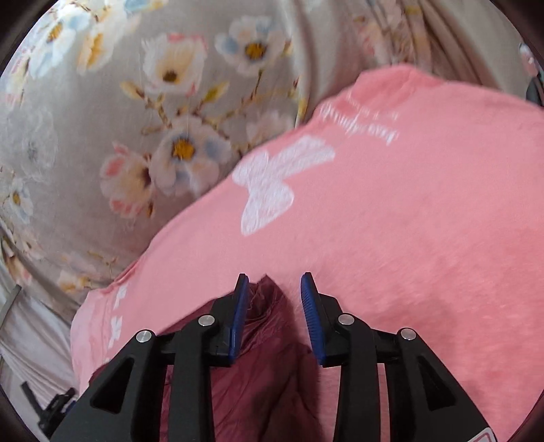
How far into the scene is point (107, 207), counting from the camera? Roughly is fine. Approx. 45 centimeters
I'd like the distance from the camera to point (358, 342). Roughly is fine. Approx. 6 centimeters
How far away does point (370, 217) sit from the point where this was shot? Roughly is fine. Approx. 21 centimeters
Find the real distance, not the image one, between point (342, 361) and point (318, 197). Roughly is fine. Approx. 25 centimeters
